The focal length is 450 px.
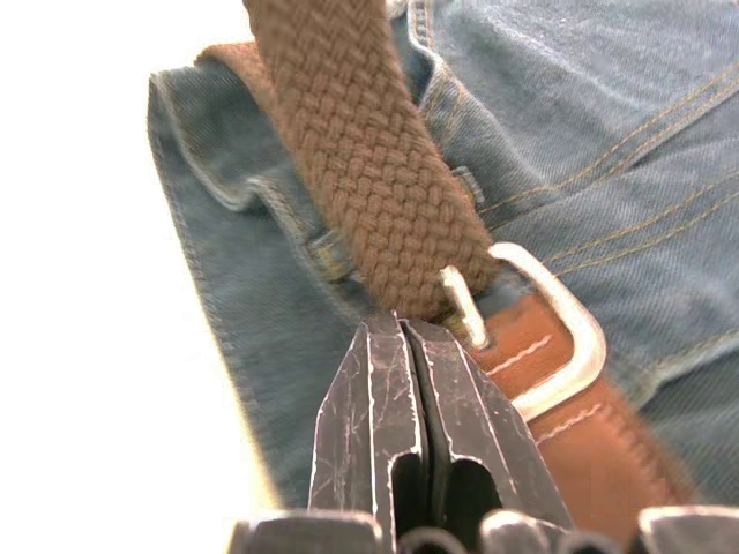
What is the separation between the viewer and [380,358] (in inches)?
2.92

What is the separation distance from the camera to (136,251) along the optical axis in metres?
0.147

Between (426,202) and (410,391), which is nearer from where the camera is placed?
(410,391)

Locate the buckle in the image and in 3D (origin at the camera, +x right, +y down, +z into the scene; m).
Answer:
[587,343], at (0.046, 0.015, 0.095)

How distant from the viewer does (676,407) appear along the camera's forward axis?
0.319ft

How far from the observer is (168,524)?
10.1 centimetres

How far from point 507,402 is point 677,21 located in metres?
0.208

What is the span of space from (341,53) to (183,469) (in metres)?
0.105

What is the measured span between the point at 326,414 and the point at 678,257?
0.106 metres

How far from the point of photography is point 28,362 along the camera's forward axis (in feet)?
0.417

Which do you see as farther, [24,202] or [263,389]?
[24,202]

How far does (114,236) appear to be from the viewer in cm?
15.2

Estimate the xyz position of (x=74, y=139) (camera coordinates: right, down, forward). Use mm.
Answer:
(-123, -57, 187)

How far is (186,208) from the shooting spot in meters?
0.153

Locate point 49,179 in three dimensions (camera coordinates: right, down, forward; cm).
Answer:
(-12.4, -3.7, 17.3)

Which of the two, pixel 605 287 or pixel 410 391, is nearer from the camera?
pixel 410 391

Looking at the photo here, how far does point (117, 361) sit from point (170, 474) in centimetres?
3.7

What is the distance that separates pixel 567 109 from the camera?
6.47 inches
